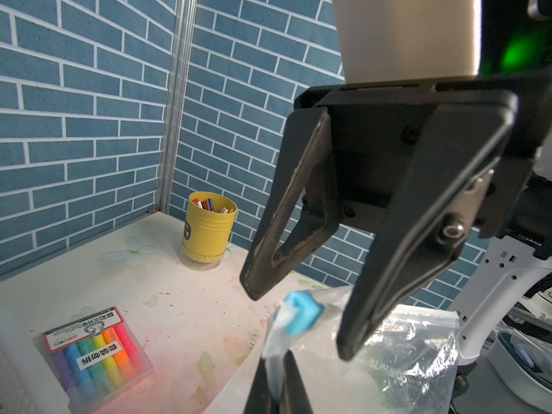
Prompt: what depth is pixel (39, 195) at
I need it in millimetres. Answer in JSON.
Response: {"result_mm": 427}

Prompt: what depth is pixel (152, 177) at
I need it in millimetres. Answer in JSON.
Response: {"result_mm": 714}

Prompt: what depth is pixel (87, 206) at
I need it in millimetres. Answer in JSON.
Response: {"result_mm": 527}

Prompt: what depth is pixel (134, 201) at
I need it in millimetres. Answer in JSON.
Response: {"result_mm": 671}

